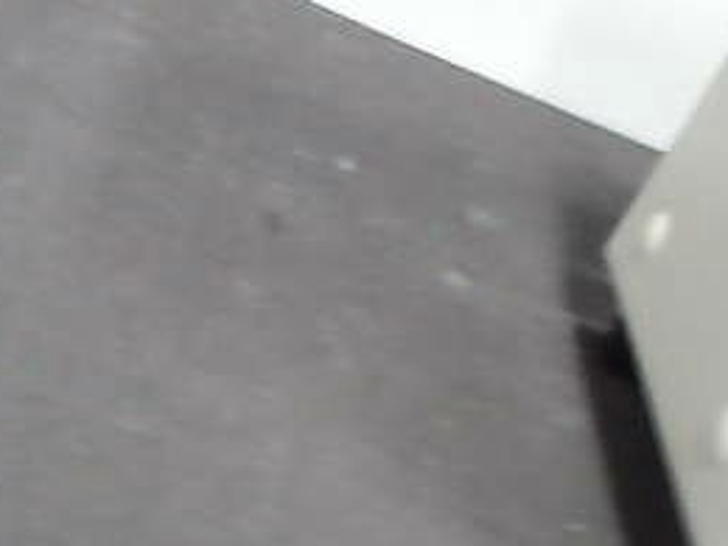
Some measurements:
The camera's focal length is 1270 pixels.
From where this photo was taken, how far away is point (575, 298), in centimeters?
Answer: 54 centimeters, roughly.
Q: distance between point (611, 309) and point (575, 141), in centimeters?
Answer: Approximately 19 centimeters.
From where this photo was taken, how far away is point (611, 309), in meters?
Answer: Maybe 0.55 meters.
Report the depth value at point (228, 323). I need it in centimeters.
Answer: The depth is 41 centimeters.
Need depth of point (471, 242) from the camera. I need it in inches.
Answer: That's 21 inches.
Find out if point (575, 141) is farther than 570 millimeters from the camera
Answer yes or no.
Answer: yes
